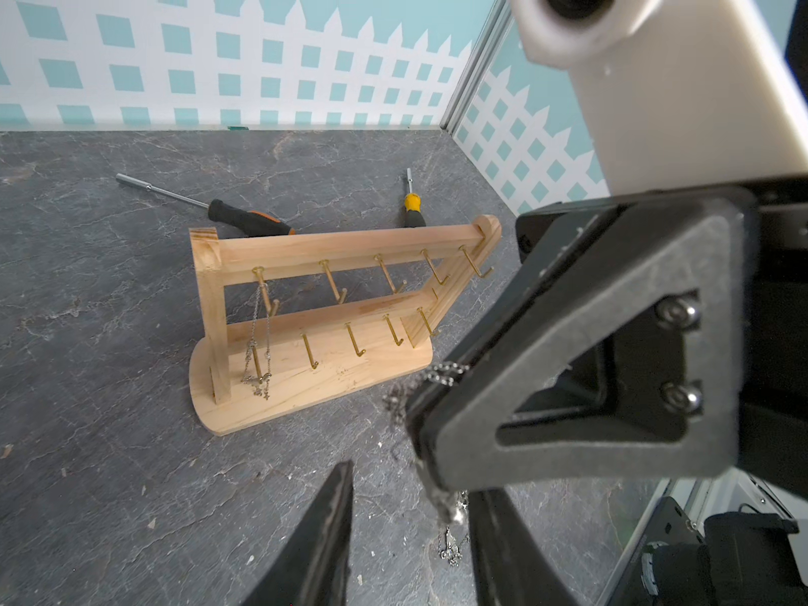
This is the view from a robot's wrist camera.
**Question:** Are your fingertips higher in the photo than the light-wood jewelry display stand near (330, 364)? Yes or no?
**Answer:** no

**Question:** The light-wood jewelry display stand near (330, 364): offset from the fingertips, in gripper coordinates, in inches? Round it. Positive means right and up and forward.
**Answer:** [-3, -5, 9]

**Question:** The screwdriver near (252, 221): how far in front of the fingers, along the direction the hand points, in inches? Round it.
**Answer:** 13

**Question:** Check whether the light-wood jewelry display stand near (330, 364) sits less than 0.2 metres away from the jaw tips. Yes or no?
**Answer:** no

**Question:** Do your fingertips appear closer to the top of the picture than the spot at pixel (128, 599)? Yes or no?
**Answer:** yes

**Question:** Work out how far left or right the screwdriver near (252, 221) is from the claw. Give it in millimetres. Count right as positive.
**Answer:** -183

